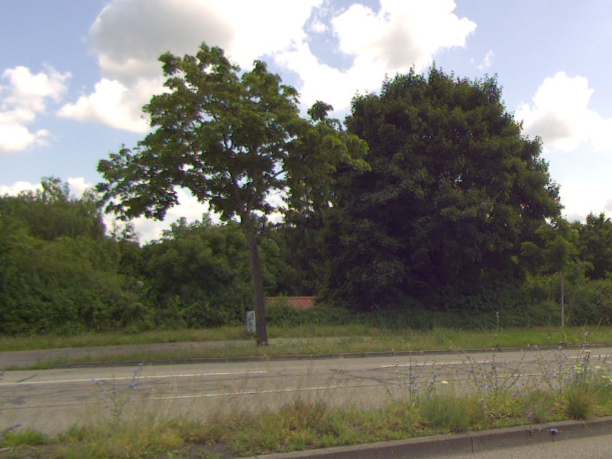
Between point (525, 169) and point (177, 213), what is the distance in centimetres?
1605

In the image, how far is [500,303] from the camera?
29513 mm

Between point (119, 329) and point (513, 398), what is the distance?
20458 millimetres

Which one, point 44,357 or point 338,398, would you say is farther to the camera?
point 44,357

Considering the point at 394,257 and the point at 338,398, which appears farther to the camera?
the point at 394,257

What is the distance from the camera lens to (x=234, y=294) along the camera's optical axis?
27.2 m

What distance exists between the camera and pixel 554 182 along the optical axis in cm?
3223

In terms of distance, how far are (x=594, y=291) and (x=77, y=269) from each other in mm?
25706

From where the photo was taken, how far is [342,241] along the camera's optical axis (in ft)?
108

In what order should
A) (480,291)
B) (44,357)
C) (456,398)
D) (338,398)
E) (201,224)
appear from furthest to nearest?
(480,291)
(201,224)
(44,357)
(456,398)
(338,398)

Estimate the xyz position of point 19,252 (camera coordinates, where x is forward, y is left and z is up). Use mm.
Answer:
(23884, 9714, -844)

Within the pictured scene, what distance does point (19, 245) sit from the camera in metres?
23.4

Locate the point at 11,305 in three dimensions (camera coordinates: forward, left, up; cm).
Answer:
(2339, 981, -254)

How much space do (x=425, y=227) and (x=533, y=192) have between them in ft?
20.2

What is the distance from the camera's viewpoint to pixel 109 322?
2508cm

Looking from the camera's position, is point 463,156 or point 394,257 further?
point 394,257

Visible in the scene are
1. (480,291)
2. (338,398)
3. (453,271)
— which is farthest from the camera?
(453,271)

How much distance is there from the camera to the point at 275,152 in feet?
64.8

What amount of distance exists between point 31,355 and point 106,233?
35.0 m

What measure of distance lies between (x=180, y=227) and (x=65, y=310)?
5848 millimetres

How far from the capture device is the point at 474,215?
2711 centimetres

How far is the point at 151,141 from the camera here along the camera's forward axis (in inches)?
781

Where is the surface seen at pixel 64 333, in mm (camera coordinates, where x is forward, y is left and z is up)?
(23774, 8316, -3559)
